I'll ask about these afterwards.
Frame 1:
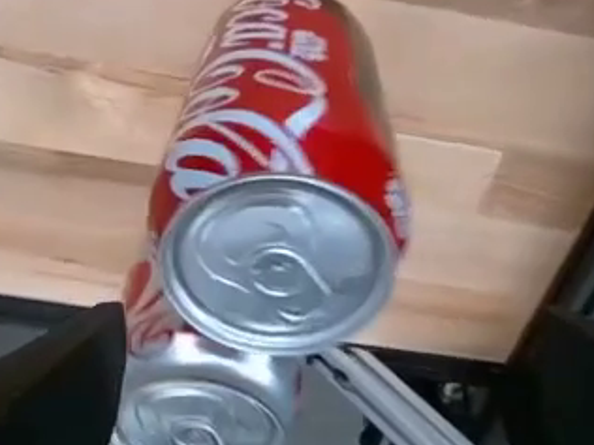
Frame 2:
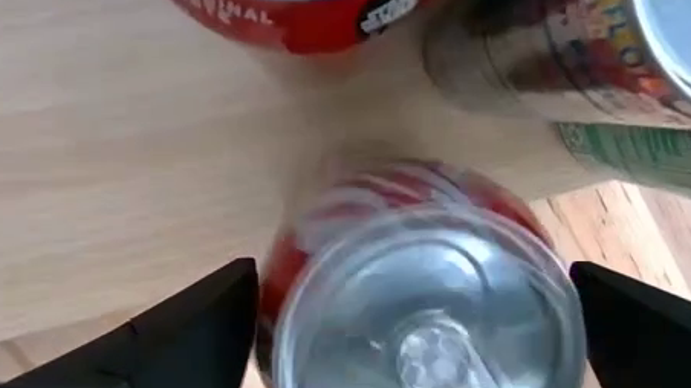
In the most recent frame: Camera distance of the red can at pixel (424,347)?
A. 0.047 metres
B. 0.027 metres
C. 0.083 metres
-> C.
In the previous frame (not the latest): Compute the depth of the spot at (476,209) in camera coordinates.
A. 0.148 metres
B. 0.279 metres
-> B.
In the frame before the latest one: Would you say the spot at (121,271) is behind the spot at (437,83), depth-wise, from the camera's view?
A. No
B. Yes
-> B.
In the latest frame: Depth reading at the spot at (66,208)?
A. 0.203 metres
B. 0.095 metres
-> A.
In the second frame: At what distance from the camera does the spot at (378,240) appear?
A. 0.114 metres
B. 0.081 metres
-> B.
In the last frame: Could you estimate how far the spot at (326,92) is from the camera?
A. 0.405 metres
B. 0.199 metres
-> B.
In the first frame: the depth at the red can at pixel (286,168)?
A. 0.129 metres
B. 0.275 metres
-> A.
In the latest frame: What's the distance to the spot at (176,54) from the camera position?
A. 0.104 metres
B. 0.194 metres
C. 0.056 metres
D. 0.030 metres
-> B.
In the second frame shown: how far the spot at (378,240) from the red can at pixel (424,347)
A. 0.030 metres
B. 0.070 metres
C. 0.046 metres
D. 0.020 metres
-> D.
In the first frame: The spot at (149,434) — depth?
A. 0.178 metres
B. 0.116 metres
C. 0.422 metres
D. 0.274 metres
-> A.
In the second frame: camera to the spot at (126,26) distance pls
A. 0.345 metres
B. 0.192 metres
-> B.
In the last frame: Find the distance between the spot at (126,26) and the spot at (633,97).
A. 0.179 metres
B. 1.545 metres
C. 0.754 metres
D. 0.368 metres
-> A.
